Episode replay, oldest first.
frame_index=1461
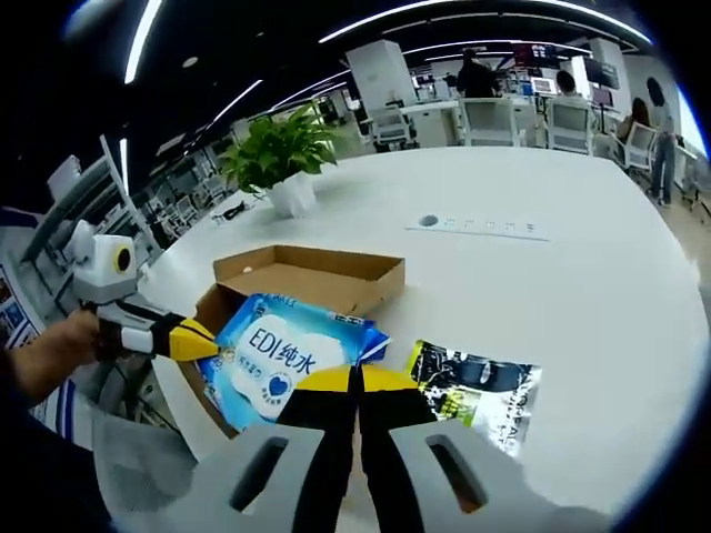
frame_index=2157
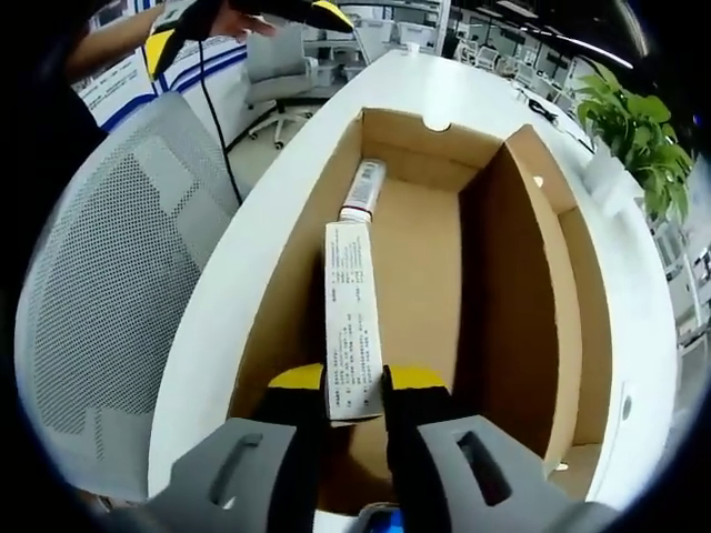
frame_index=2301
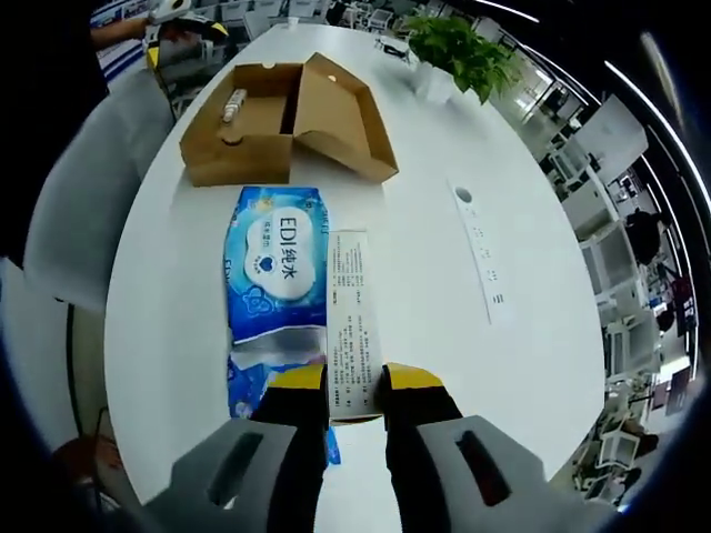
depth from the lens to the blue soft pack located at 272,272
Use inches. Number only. 8.9
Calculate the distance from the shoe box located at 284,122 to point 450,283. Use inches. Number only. 16.2
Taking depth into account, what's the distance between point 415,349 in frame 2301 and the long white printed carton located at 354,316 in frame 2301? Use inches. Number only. 7.2
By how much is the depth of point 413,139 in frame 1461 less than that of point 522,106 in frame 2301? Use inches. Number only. 19.3
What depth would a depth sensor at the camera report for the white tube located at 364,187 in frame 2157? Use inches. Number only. 8.5
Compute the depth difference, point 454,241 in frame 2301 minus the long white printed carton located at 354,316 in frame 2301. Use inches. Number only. 9.2
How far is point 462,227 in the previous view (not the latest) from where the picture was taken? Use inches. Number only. 9.2
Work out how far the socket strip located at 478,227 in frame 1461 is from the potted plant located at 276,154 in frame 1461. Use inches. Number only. 21.9
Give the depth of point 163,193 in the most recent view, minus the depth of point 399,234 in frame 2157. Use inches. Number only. 1.5
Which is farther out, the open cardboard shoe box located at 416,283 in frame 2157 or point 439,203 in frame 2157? point 439,203 in frame 2157
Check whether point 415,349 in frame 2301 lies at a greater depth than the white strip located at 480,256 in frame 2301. Nope
